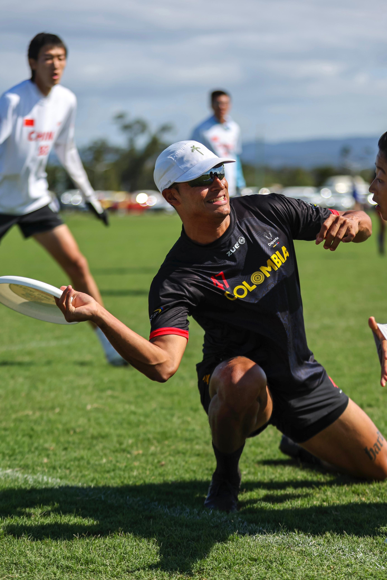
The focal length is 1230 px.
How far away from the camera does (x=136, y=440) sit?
8.34m

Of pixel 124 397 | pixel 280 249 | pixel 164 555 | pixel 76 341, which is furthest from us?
pixel 76 341

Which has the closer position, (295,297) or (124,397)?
(295,297)

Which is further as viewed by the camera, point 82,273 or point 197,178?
point 82,273

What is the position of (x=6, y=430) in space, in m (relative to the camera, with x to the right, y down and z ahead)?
(-1.32, 0.99, 8.65)

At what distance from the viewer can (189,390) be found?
10.7 m

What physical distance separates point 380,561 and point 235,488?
151 cm

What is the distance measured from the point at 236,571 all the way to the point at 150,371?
2.99ft

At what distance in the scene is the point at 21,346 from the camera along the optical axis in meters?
13.8

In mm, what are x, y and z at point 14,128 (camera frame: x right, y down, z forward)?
(-1571, -1420, 10812)

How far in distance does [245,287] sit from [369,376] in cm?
501

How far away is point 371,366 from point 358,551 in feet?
21.5

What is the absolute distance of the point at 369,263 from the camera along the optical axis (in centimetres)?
3066

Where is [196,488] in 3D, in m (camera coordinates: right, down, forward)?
(0.02, 1.10, 6.83)

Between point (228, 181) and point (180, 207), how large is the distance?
15.0 meters

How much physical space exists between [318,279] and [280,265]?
18019 mm

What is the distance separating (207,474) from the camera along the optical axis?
23.7 feet

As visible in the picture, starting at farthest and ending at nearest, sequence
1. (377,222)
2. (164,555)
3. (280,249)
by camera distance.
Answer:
(377,222) > (280,249) > (164,555)

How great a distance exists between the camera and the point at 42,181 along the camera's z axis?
1179cm

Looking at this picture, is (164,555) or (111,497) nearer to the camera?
(164,555)

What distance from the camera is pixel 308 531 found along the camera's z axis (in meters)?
5.57

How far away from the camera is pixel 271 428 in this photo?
895 centimetres

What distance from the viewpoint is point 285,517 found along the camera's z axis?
5.94 metres
